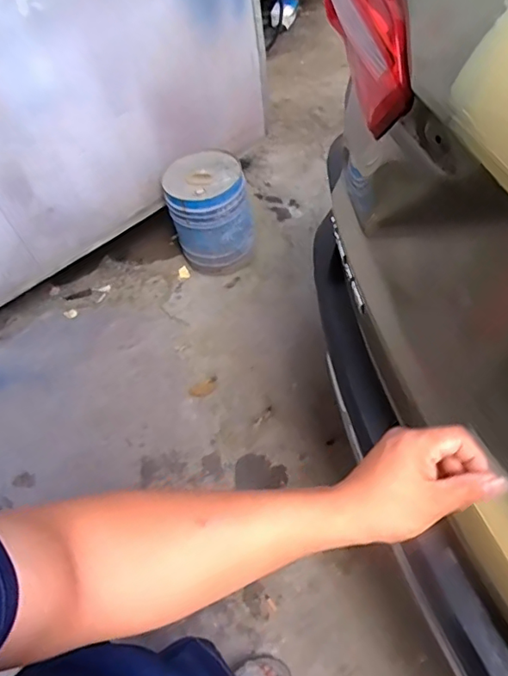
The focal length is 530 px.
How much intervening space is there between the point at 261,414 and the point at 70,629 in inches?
50.24

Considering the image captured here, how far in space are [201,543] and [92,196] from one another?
59.82 inches

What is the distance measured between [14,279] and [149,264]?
53.8cm

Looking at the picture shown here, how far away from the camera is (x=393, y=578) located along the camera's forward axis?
1346 mm

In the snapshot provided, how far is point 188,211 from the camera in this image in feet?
5.63

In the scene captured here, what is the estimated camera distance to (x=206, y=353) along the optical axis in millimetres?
1801

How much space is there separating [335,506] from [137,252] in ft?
6.00

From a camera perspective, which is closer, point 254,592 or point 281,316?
point 254,592

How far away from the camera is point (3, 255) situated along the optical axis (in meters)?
1.60

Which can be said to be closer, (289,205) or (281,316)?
(281,316)

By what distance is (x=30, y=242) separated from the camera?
5.414ft

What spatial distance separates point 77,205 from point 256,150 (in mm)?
1004

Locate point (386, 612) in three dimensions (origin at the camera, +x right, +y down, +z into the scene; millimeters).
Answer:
(323, 667, 1303)

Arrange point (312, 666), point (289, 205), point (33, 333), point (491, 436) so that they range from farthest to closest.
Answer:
point (289, 205) > point (33, 333) > point (312, 666) > point (491, 436)

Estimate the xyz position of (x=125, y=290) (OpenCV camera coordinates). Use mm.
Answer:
(-482, -184, 1994)

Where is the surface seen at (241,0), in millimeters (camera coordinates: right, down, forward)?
(-41, -1101, 1663)

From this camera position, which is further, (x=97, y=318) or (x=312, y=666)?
(x=97, y=318)

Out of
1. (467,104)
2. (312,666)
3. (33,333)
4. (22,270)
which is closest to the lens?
(467,104)

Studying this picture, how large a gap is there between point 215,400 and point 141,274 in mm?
643

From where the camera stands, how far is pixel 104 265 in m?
2.06

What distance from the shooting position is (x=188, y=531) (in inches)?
14.87

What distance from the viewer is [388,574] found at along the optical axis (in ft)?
4.44

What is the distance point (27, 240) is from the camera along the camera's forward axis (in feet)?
5.37
